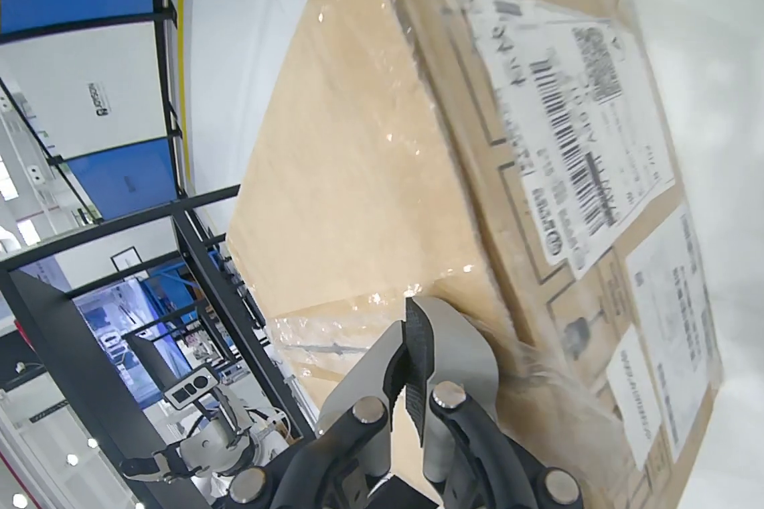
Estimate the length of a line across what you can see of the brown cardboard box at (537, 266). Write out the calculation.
Physical size ≈ 27.9 cm
Endpoints: (252, 156), (712, 334)
Size in pixels = √((712 − 252)² + (334 − 156)²) = 493 px
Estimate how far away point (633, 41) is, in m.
0.142
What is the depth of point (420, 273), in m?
0.110
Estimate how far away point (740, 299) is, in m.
0.171
